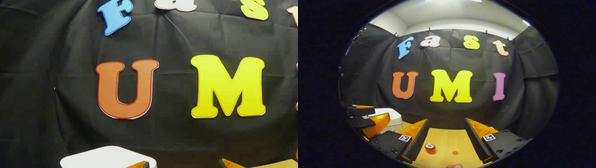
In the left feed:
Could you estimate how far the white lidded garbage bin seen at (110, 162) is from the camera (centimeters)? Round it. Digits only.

30

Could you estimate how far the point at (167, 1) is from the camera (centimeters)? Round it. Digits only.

71

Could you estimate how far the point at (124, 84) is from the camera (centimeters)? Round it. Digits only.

66

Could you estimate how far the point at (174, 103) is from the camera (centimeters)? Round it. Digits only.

59

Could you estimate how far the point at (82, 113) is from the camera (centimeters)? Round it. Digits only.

68

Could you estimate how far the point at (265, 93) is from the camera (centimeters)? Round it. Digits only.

50

